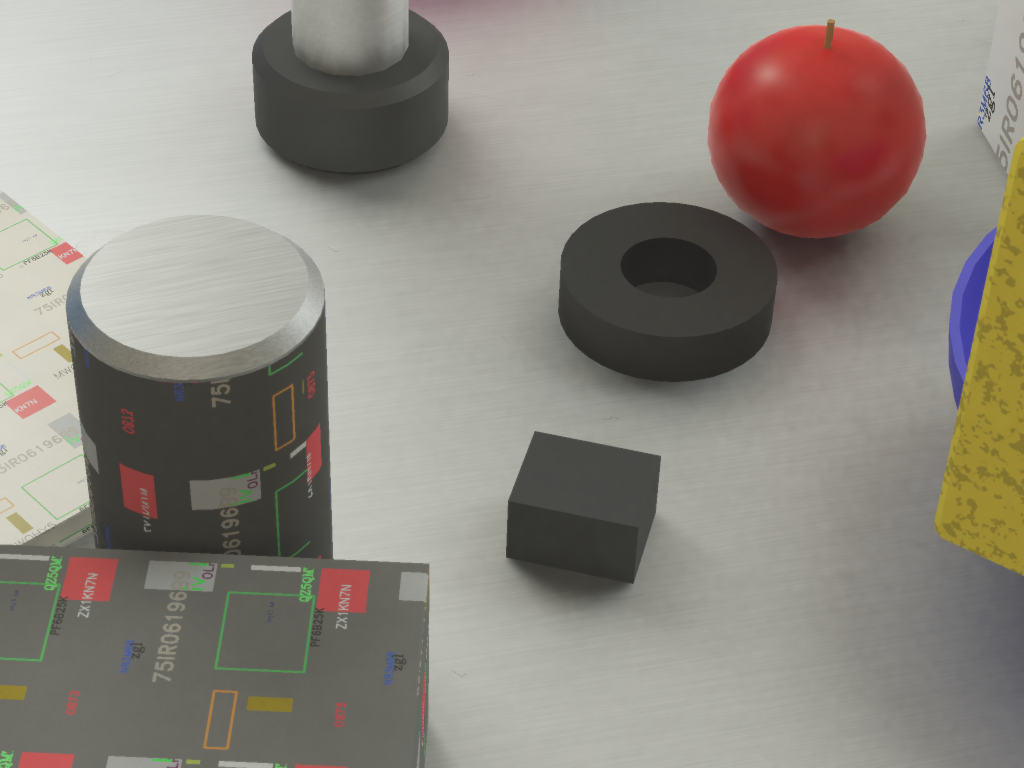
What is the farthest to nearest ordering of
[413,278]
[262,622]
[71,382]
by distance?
[413,278] > [71,382] > [262,622]

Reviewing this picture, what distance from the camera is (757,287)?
774 mm

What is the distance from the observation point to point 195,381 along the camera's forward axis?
22.93 inches

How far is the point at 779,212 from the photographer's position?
2.616ft

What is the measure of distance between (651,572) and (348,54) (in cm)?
23.4

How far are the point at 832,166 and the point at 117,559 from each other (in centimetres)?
29.2

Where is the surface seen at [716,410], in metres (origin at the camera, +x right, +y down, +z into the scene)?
(0.065, 0.008, 0.757)

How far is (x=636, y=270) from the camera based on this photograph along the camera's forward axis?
0.798 metres

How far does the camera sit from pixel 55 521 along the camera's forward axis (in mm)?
696

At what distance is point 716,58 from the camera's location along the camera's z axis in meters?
0.910

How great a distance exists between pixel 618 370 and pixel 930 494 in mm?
109

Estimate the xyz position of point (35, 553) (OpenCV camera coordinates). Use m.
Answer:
(-0.124, 0.044, 0.614)

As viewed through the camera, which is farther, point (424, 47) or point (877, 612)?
point (424, 47)

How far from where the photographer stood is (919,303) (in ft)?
2.626

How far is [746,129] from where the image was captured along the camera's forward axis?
2.589ft

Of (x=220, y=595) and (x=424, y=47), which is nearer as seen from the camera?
(x=220, y=595)

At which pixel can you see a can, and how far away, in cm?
[203,390], 58.4 cm

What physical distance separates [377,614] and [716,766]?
11.1 cm
